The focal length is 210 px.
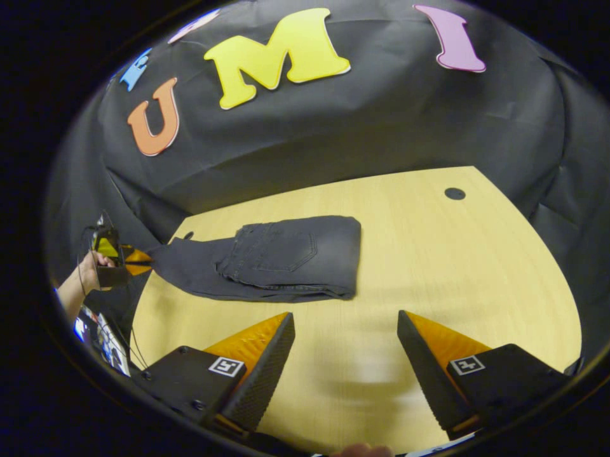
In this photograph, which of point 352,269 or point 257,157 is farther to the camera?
point 257,157

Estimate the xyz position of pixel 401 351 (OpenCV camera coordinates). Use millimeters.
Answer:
(108, 172, 183)

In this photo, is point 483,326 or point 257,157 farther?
point 257,157

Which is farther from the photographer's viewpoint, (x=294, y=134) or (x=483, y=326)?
(x=294, y=134)

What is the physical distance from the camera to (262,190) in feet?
1.92

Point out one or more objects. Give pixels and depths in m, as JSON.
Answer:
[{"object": "tabletop", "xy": [446, 266], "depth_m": 0.245}, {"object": "jeans", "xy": [281, 257], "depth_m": 0.332}]

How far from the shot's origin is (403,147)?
41.6cm

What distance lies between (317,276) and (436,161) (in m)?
0.45

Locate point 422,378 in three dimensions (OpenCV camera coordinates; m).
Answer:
(0.059, 0.097, 0.068)

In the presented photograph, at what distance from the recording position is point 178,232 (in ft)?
2.23

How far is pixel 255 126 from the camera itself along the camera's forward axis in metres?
0.43

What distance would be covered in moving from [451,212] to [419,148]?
214mm

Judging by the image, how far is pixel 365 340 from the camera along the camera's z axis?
215mm

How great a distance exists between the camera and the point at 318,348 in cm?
22.8

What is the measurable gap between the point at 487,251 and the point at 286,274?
0.33m

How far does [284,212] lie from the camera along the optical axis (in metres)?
0.51

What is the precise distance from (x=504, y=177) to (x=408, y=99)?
0.42m

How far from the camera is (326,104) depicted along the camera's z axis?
1.217ft
